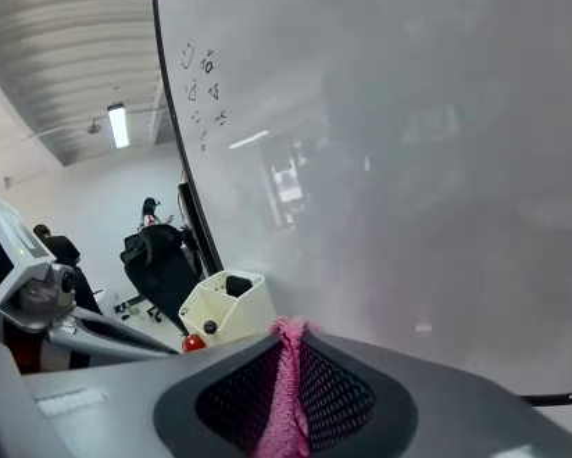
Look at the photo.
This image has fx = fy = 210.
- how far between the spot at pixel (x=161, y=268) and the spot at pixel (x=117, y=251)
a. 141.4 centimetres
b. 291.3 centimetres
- b
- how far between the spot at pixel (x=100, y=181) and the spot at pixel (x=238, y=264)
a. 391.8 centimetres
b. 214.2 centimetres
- a
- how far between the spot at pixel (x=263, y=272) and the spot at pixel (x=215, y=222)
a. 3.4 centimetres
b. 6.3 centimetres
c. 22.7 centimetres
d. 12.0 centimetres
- d
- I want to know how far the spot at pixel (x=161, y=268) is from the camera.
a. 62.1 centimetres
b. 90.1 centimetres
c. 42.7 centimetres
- b
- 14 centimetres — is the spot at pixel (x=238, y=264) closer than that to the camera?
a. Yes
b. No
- b
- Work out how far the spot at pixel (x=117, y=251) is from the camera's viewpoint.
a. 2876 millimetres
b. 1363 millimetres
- a
